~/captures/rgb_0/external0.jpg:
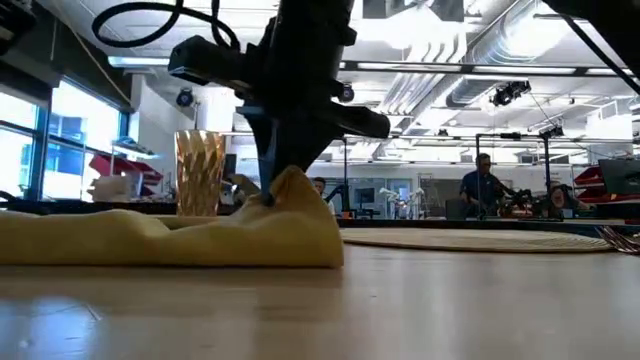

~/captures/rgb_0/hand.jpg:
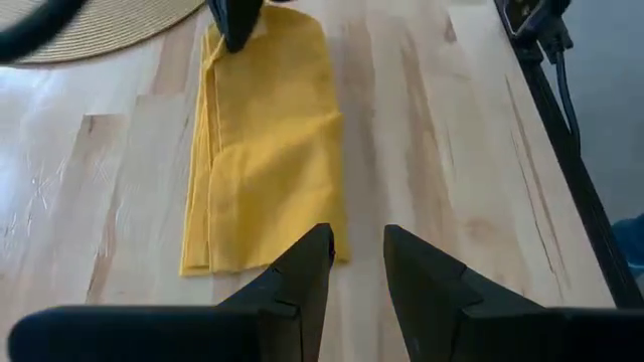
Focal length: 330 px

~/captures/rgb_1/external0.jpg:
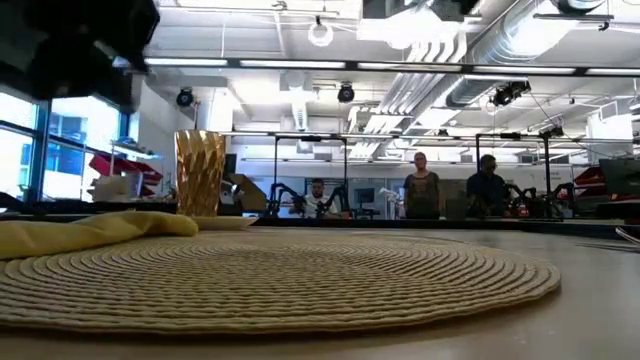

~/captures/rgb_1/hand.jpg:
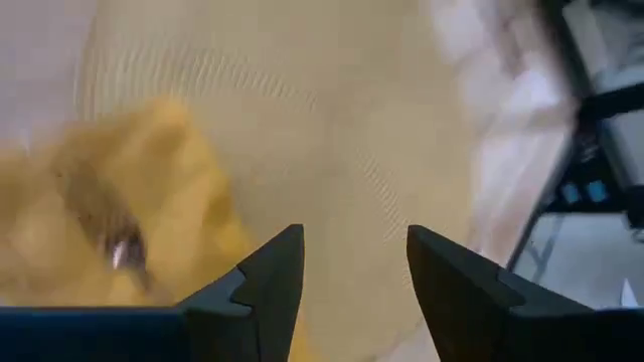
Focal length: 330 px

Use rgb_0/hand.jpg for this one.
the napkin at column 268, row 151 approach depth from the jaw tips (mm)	157
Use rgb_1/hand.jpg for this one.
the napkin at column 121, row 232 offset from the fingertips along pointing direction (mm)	74
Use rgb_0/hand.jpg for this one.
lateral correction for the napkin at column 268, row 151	left
